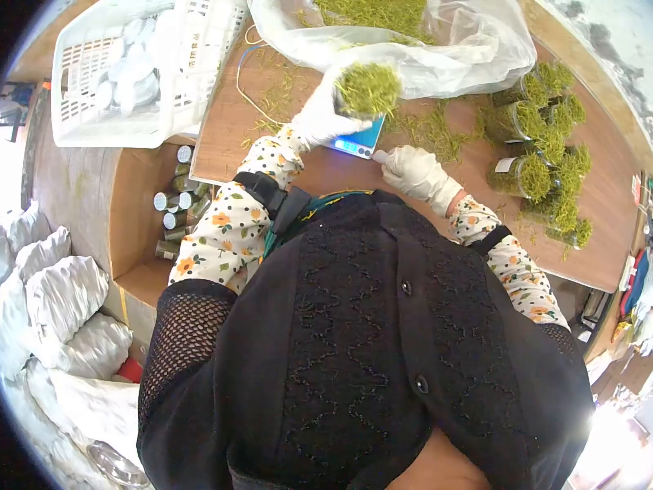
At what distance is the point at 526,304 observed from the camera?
0.756 feet

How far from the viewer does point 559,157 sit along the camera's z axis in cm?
33.0

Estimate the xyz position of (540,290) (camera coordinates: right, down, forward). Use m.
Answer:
(0.276, 0.063, 0.235)

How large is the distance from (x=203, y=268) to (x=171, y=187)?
3.745ft

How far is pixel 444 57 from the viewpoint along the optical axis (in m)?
0.313

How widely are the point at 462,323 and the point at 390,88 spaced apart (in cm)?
30.4

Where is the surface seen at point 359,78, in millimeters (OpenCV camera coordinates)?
(39, -229, 289)

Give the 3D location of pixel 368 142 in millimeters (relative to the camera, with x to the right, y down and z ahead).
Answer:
(79, -198, 451)

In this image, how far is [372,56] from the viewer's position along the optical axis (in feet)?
1.084

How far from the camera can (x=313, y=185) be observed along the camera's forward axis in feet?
1.568

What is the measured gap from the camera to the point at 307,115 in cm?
32.2

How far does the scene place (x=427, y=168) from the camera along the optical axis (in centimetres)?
37.8

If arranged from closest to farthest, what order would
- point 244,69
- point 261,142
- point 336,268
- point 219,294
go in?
point 336,268 → point 219,294 → point 261,142 → point 244,69

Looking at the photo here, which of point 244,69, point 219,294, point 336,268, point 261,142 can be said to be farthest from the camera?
point 244,69

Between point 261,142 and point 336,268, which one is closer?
point 336,268

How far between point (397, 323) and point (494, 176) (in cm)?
47.1

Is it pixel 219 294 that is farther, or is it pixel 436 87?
pixel 436 87

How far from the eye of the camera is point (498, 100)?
413 mm

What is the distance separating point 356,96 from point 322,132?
0.070 metres

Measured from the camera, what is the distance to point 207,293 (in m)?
0.204

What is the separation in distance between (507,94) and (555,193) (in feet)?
0.829

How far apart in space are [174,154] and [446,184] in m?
1.206
